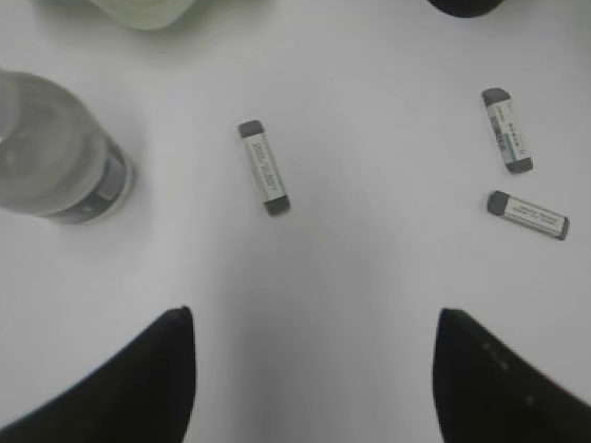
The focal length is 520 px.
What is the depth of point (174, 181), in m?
0.336
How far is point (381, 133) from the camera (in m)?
0.363
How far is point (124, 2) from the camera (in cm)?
31.6
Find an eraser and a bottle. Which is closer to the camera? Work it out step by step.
Eraser: pixel (504, 205), depth ~ 36.6 cm
Bottle: pixel (40, 157), depth ~ 20.4 cm
Compare the depths: 20.4 < 36.6
Answer: bottle
